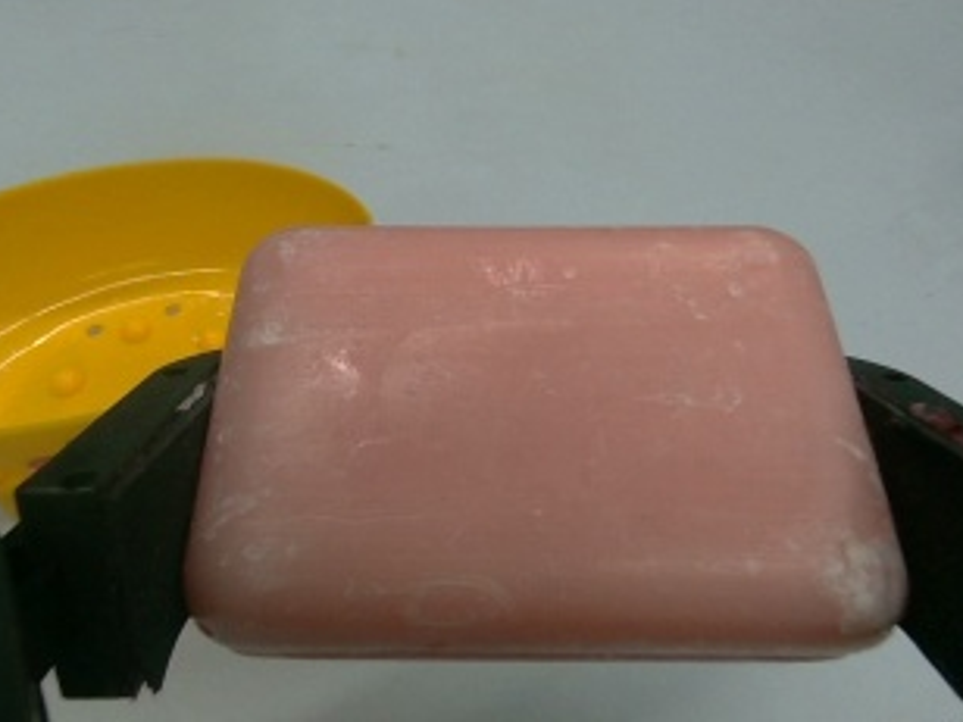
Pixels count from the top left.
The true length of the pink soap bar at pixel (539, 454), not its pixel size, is 7.0 cm.
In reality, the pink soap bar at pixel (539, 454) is 4.7 cm wide.
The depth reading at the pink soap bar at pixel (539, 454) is 7.0 cm.
